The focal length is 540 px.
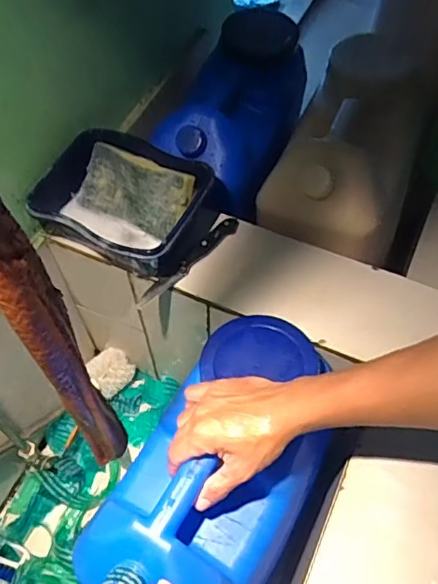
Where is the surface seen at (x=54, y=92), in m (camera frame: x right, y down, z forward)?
(-0.228, -0.271, 0.735)

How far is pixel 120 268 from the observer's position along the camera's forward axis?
0.72 metres

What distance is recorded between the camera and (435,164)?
933mm

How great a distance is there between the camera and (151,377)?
1.01 metres

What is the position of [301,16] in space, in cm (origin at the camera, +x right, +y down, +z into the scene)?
(20.1, -68.7, 140.3)

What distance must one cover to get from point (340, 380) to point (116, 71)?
0.62 metres

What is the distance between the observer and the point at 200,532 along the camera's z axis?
0.53m

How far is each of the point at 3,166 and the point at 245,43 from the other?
1.338ft

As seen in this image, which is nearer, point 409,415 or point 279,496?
point 409,415

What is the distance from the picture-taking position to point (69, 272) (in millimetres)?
804

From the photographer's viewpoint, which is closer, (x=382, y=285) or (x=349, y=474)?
(x=349, y=474)

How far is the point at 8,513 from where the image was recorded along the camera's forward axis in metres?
0.87

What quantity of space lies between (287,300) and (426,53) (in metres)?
0.68

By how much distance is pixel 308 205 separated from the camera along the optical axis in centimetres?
71.8

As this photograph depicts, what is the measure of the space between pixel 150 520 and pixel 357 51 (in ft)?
2.37

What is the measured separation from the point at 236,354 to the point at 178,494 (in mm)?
154

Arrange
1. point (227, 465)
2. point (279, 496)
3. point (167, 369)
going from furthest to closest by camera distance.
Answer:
point (167, 369)
point (279, 496)
point (227, 465)

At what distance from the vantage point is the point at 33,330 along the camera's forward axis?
1.141 feet

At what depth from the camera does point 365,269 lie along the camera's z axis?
712mm

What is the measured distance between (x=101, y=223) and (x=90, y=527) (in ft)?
1.25

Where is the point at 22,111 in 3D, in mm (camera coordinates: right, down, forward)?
(-269, -243, 725)

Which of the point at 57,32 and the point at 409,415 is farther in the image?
the point at 57,32

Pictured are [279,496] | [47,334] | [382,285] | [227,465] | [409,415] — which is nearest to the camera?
[47,334]
